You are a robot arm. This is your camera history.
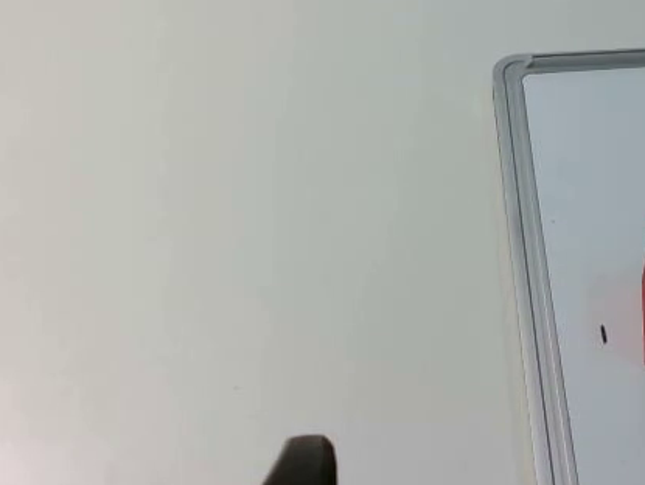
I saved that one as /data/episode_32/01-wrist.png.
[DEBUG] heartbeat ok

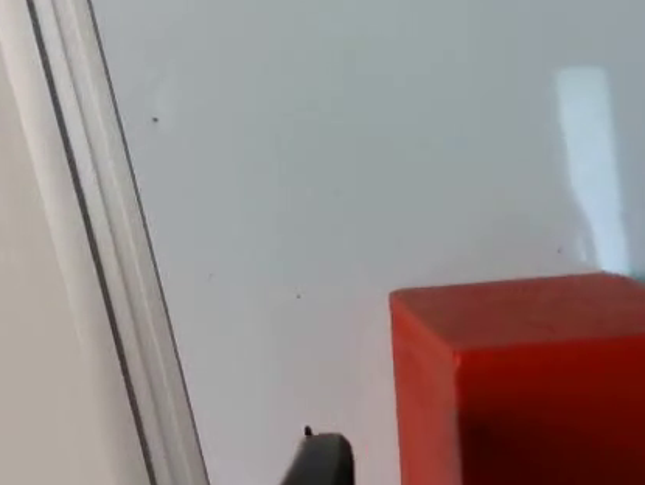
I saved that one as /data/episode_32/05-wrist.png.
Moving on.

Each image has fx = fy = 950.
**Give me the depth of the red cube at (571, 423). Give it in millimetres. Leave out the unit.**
152

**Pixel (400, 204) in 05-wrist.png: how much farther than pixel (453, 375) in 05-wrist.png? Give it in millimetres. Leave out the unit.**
47

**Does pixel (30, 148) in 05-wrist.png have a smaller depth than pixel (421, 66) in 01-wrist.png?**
yes

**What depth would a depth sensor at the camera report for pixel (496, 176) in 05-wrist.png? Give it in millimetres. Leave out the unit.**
201

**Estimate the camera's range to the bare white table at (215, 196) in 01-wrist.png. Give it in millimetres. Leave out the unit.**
531

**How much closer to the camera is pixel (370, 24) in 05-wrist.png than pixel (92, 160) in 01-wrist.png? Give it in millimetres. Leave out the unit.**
366

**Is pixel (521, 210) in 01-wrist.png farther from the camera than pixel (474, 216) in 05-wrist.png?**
yes

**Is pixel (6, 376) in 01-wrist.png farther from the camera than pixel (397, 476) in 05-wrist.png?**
yes

